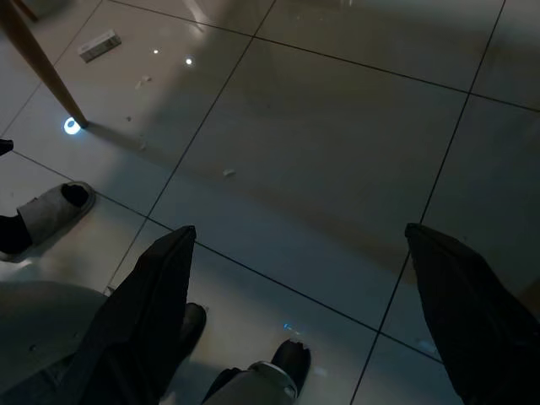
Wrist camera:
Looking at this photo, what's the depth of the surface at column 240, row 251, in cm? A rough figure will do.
The depth is 74 centimeters.
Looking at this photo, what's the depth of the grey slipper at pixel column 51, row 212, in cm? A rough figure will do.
The depth is 81 centimeters.
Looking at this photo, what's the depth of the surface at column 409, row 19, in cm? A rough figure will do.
The depth is 91 centimeters.
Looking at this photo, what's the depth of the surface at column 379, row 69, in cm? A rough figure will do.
The depth is 87 centimeters.
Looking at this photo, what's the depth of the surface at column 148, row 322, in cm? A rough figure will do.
The depth is 7 centimeters.
